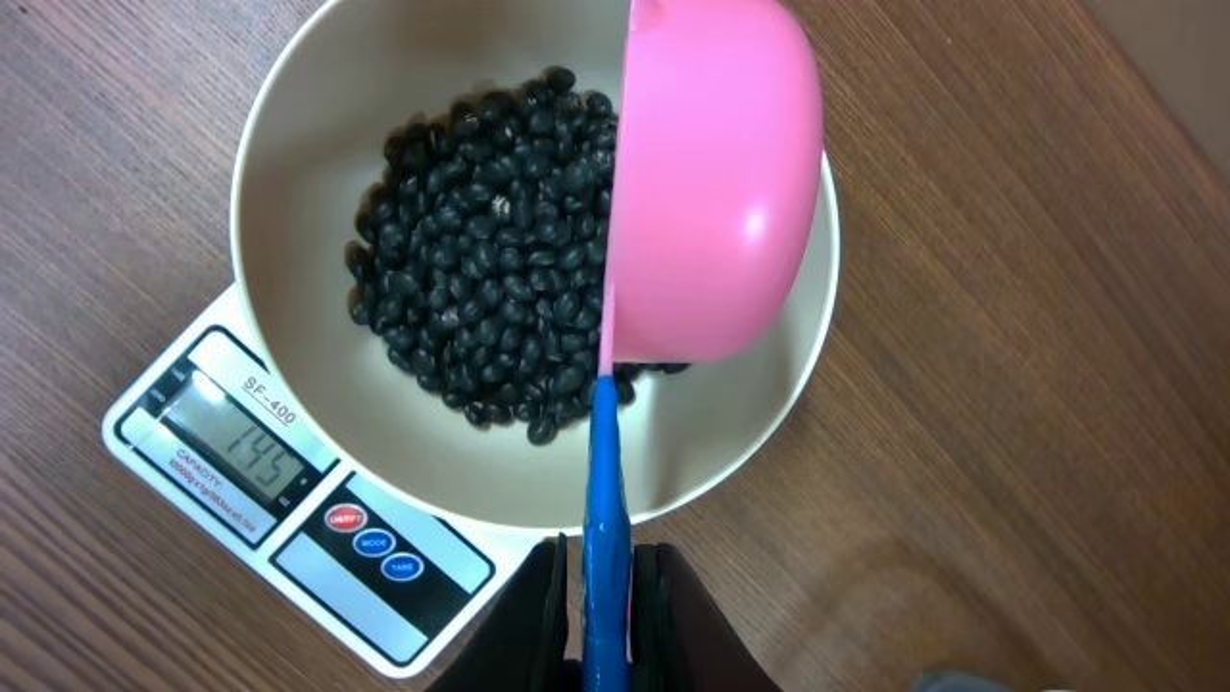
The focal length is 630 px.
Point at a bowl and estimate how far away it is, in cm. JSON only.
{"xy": [381, 58], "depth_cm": 18.6}
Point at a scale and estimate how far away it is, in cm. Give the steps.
Position in the image: (391, 573)
Edge pixels: (158, 359), (471, 617)
Apparent span = sqrt((471 - 158)**2 + (617 - 359)**2) = 406 px
Physical span ~ 15.2 cm
Depth = focal length * physical span / apparent span = 630 * 15.2 / 406 = 23.6 cm
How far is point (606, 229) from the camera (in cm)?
22.0
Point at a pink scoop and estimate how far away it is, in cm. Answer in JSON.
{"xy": [719, 118], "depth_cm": 10.5}
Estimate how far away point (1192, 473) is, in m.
0.340
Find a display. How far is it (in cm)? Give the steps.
Position in the image: (202, 412)
Edge pixels: (180, 392), (289, 483)
Apparent span = sqrt((289 - 180)**2 + (483 - 392)**2) = 142 px
Physical span ~ 5.2 cm
Depth = focal length * physical span / apparent span = 630 * 5.2 / 142 = 23.1 cm
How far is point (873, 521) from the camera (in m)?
0.302
